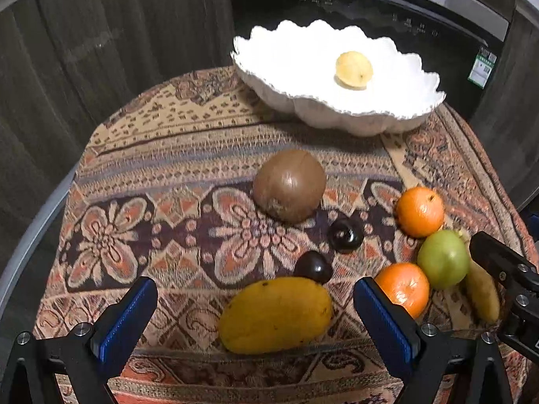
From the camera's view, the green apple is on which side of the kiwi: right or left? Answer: Right.
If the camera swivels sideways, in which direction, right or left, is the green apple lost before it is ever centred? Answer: Left.
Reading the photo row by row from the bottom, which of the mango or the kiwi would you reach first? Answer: The mango.
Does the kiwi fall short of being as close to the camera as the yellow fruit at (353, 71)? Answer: No.
